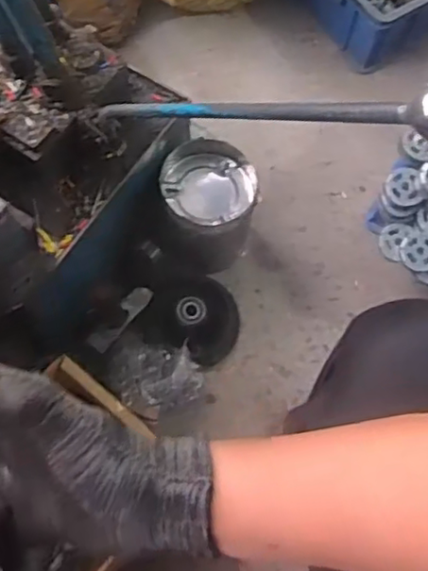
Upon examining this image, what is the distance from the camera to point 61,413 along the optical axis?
341 millimetres

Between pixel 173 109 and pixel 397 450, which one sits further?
pixel 173 109

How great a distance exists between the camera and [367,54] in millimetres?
1099

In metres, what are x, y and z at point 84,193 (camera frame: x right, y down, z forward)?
(-0.155, -0.111, 0.740)

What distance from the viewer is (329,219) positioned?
3.400 feet

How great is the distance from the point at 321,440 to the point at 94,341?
0.593 metres

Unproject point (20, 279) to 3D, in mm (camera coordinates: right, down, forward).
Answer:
(-189, -8, 614)

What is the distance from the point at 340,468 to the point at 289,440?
32 millimetres

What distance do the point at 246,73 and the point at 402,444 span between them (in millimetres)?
889

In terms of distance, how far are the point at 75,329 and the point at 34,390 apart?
60.5cm

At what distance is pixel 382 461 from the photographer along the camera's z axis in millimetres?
369

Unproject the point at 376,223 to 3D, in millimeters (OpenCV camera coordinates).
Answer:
(266, -105, 1023)

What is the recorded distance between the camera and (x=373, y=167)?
1.045 metres

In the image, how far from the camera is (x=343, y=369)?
0.488 m

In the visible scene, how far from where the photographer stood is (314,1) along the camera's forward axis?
1099 millimetres

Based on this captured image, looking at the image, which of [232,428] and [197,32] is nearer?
[232,428]

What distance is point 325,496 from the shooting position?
14.52 inches

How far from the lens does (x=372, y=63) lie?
112.0 cm

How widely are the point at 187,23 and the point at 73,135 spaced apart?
591 mm

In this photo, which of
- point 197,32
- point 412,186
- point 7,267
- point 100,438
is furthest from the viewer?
point 197,32

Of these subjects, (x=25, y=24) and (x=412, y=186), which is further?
(x=412, y=186)

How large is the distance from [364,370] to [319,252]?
1.841ft

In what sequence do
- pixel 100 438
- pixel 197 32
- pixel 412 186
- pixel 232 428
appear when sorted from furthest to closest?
pixel 197 32 → pixel 232 428 → pixel 412 186 → pixel 100 438
